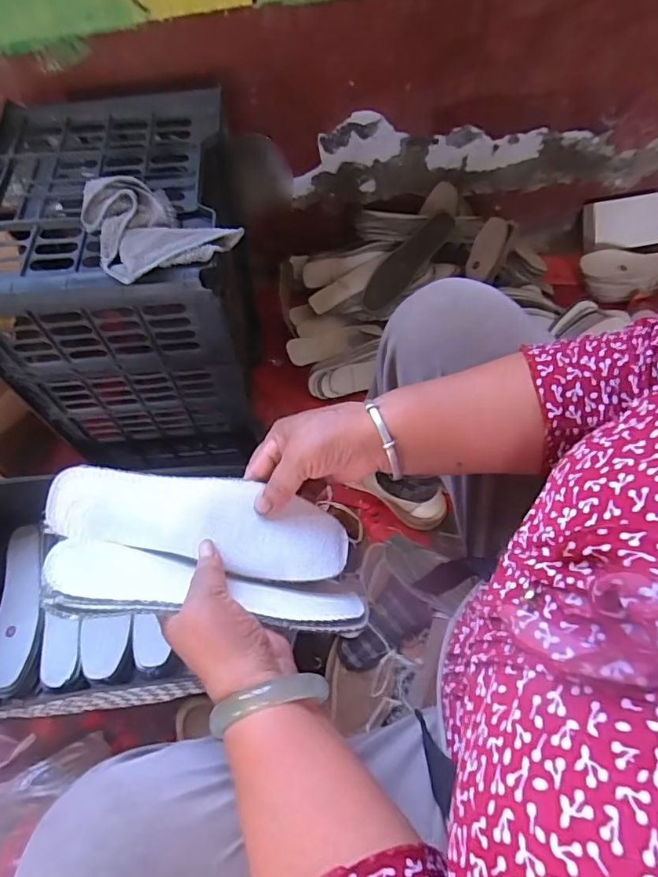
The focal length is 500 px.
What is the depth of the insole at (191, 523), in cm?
38.2
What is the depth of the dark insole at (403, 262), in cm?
94.2
